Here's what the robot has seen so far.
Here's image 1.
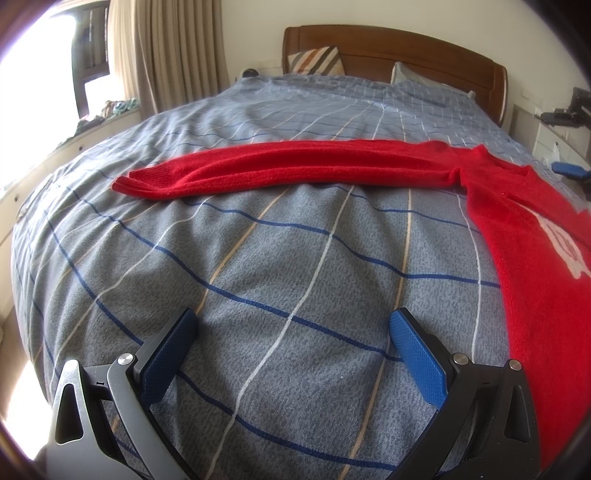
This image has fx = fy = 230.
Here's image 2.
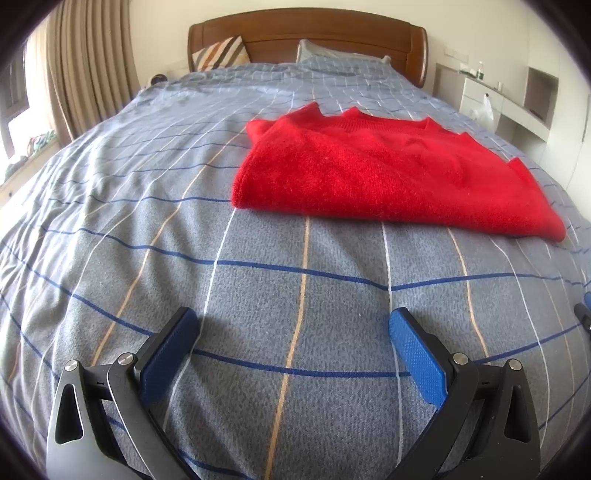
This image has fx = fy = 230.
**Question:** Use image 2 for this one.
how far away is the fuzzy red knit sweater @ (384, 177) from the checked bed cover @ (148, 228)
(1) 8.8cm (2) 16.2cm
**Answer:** (2) 16.2cm

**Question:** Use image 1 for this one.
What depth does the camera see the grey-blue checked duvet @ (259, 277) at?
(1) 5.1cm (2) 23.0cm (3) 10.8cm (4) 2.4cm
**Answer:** (3) 10.8cm

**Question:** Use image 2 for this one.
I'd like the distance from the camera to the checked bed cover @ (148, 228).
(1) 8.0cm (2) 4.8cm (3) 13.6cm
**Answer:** (3) 13.6cm

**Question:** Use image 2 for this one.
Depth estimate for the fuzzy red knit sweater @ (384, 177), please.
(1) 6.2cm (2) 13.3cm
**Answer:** (2) 13.3cm

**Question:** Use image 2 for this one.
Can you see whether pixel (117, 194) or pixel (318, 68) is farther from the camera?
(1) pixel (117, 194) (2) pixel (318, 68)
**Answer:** (2) pixel (318, 68)

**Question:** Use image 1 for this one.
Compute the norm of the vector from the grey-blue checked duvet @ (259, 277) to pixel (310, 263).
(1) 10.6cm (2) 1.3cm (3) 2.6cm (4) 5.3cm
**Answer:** (3) 2.6cm

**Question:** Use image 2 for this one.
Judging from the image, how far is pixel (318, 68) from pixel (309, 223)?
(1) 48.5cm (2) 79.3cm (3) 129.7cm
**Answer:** (3) 129.7cm

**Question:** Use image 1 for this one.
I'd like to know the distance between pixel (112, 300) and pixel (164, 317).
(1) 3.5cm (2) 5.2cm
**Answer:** (1) 3.5cm

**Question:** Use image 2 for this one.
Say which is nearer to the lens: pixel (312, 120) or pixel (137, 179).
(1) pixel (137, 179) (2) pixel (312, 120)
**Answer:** (1) pixel (137, 179)

